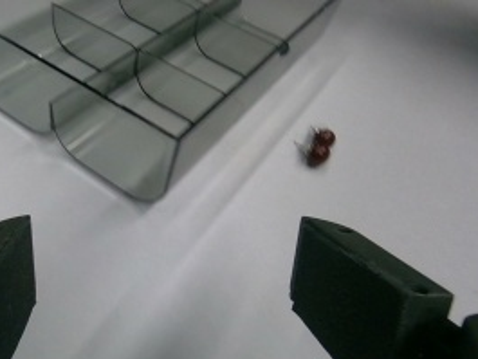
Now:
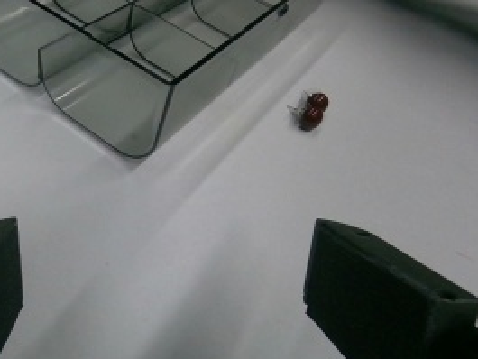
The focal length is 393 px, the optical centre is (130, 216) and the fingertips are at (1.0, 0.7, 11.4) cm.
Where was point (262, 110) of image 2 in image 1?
[268, 147]
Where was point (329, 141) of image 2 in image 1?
[337, 178]
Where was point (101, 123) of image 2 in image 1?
[112, 170]
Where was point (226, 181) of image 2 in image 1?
[234, 223]
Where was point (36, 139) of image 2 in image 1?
[50, 187]
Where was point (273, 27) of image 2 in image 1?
[275, 67]
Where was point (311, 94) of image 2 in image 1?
[317, 130]
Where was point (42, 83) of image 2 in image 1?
[54, 132]
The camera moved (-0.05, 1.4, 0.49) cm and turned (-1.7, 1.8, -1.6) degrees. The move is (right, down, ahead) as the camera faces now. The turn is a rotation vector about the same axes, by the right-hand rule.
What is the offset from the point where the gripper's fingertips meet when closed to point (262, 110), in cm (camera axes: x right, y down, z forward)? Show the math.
Same point in image 1: (268, 147)
Lens distortion: small
With the camera's turn undone = (268, 147) rotated by (1.7, -1.8, 1.6) degrees = (257, 139)
Parallax in y = 139 - 110 = 29 px
Pixels from centre = 139 - 216 = -77 px
Depth = (focal length * move down - pixels from centre * move ahead) / parallax = (393 * 1.4 - (-77) * 0.49) / 29 = (550.2 - (-37.73)) / 29 = 587.93 / 29 = 20.3 cm
Right of the camera = (x - centre x) * depth / focal length = (262 - 130) * 20.3 / 393 = 6.8 cm
Down from the camera = (y - centre y) * depth / focal length = (110 - 216) * 20.3 / 393 = -5.5 cm
Offset = (right, down, depth) - fingertips = (6.8, -5.5, 20.3) - (1.0, 0.7, 11.4) = (5.8, -6.2, 8.9) cm
Is that point where the fingertips would close? no
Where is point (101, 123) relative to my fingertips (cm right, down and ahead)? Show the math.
Same point in image 1: (112, 170)
Lens distortion: small
With the camera's turn undone = (112, 170) rotated by (1.7, -1.8, 1.6) degrees = (101, 157)
Parallax in y = 157 - 123 = 34 px
Pixels from centre = 157 - 216 = -59 px
Depth = (focal length * move down - pixels from centre * move ahead) / parallax = (393 * 1.4 - (-59) * 0.49) / 34 = (550.2 - (-28.91)) / 34 = 579.11 / 34 = 17.0 cm
Right of the camera = (x - centre x) * depth / focal length = (101 - 130) * 17.0 / 393 = -1.3 cm
Down from the camera = (y - centre y) * depth / focal length = (123 - 216) * 17.0 / 393 = -4.0 cm
Offset = (right, down, depth) - fingertips = (-1.3, -4.0, 17.0) - (1.0, 0.7, 11.4) = (-2.3, -4.7, 5.6) cm
Is that point where the fingertips would close? no
